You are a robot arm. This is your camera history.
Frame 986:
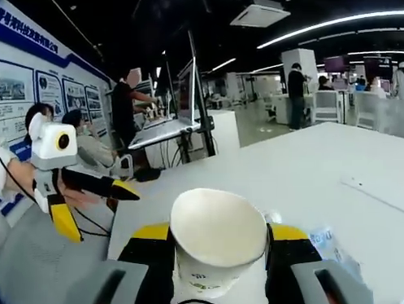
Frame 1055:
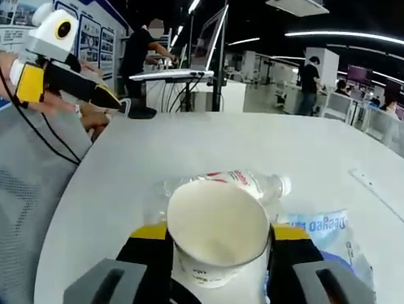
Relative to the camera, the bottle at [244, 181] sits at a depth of 0.6 ft.
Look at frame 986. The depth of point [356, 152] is 1.4 ft.
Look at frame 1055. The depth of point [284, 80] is 13.9 ft.
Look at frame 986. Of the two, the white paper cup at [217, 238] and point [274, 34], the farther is point [274, 34].
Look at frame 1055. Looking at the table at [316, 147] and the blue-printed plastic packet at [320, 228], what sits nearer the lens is the blue-printed plastic packet.
